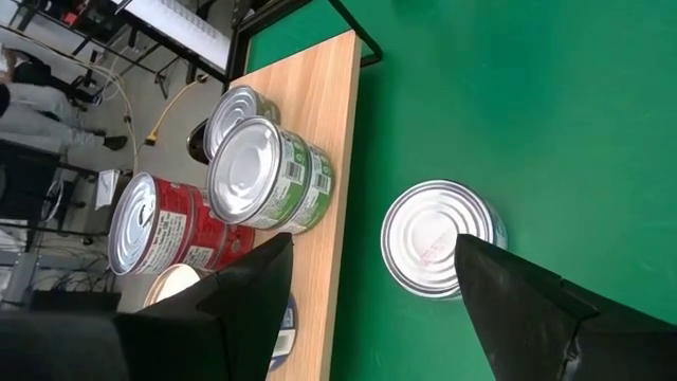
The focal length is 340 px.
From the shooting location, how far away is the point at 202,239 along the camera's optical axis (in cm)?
28.8

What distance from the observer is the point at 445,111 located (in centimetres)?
29.3

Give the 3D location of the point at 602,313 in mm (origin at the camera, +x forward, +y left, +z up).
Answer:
(61, -47, -22)

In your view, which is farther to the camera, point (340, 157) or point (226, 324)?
point (340, 157)

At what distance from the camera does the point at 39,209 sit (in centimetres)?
291.8

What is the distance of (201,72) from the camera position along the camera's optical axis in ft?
7.825

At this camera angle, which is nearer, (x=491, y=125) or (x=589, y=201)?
(x=589, y=201)

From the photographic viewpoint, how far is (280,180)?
0.239 m

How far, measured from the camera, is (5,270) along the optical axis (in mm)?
2055

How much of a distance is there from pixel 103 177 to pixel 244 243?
299.2cm

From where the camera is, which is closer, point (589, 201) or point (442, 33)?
point (589, 201)

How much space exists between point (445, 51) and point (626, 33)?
0.128m

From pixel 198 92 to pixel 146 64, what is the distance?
1177mm

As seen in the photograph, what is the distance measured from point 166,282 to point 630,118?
0.333 meters

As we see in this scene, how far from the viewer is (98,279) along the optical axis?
254.3 centimetres

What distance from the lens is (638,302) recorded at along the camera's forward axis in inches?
7.48

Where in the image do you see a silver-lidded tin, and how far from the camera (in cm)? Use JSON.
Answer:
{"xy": [436, 238], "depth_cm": 23.7}

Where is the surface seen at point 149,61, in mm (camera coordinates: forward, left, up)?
(3044, 1719, 1184)
